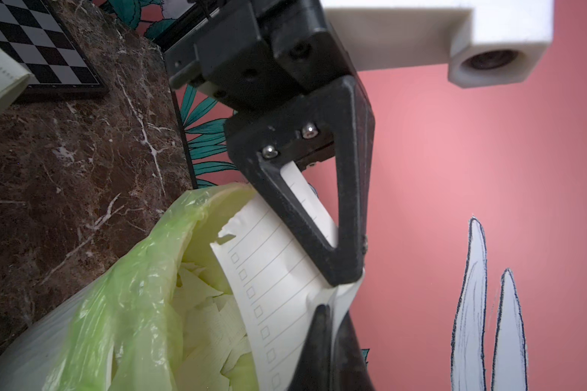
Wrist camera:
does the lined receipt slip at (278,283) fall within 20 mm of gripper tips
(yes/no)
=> no
